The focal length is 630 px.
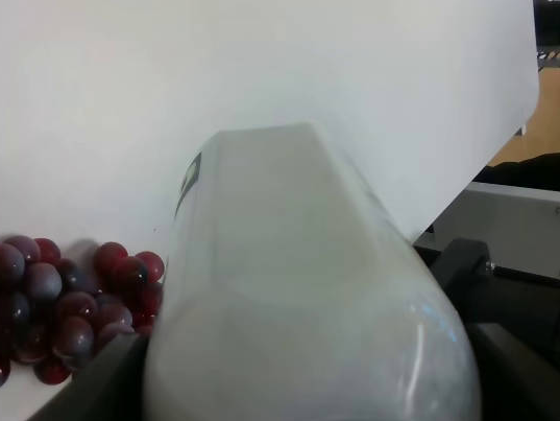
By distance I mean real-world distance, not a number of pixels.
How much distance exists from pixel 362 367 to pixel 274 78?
359 millimetres

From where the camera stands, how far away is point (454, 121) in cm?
61.0

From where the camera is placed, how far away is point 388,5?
50.6cm

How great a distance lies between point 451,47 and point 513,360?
1.758 ft

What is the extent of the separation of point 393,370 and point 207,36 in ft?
1.067

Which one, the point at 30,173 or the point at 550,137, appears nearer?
the point at 30,173

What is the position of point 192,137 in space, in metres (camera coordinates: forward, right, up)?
(0.381, -0.052, 0.043)

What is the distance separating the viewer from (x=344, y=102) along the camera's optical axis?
0.482m

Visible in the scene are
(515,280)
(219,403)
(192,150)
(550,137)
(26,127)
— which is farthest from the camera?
(550,137)

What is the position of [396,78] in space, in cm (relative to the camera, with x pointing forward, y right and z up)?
(52.8, 9.6, 10.8)

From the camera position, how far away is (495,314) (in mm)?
503

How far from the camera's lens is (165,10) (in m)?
0.356

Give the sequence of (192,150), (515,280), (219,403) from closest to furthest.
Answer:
(219,403), (192,150), (515,280)

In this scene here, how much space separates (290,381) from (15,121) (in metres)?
0.265

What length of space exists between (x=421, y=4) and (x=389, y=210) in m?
0.174

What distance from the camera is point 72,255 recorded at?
0.333 m

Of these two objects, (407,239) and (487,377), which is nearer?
(487,377)

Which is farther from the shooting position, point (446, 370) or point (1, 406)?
point (1, 406)

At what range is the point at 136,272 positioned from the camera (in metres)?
0.325

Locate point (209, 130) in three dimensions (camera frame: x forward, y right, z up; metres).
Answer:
(0.389, -0.043, 0.049)

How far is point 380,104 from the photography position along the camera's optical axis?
1.693 feet

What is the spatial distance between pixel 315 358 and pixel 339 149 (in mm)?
410

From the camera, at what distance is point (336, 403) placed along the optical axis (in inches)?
3.07
